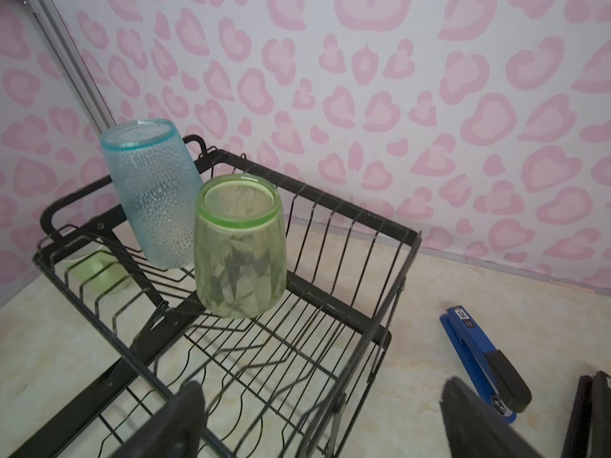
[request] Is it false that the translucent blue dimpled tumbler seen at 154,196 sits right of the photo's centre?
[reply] yes
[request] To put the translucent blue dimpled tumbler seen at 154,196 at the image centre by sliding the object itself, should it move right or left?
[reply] right
